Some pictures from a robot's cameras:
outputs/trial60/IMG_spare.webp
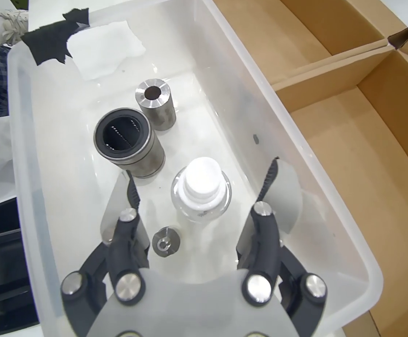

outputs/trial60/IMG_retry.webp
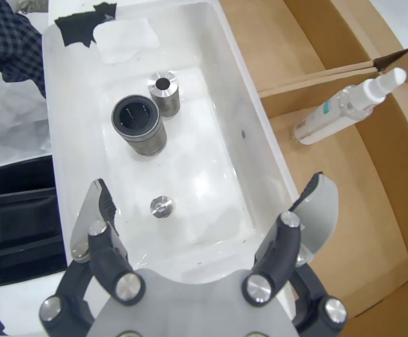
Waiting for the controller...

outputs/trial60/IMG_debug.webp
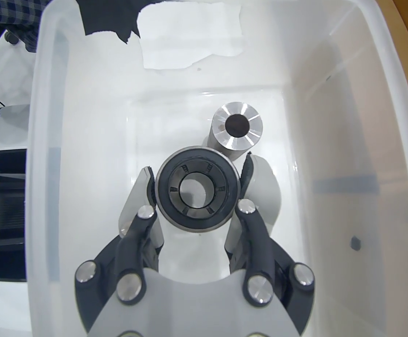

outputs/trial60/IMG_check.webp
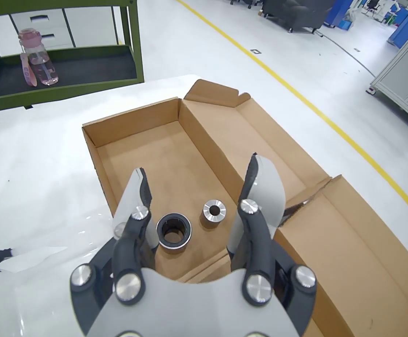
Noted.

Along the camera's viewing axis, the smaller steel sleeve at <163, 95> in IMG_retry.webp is 21.2 cm out.
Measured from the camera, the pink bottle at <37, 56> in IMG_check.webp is 64.5 cm away.
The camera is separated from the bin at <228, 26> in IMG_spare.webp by 14.8 cm.
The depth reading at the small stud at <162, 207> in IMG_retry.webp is 18.8 cm.
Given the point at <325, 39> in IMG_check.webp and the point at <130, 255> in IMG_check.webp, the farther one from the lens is the point at <325, 39> in IMG_check.webp.
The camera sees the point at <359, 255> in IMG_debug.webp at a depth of 11.4 cm.
